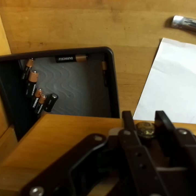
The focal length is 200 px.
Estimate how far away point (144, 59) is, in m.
0.307
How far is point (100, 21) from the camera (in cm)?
28.2
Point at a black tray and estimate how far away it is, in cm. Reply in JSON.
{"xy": [53, 51], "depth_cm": 26.0}
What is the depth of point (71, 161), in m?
0.099
